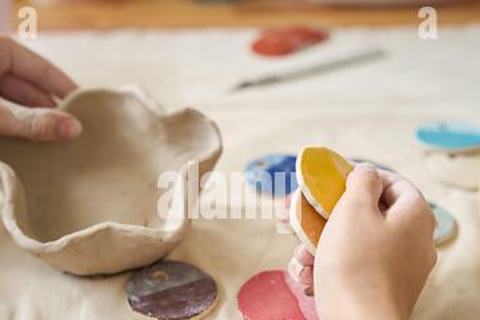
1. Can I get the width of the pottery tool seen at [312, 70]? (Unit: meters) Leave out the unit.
0.008
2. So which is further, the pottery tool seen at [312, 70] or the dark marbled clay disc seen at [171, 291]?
pottery tool
